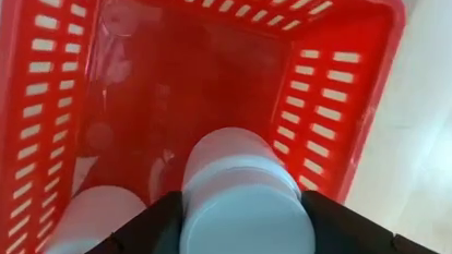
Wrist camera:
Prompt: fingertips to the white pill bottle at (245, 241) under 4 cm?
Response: Yes.

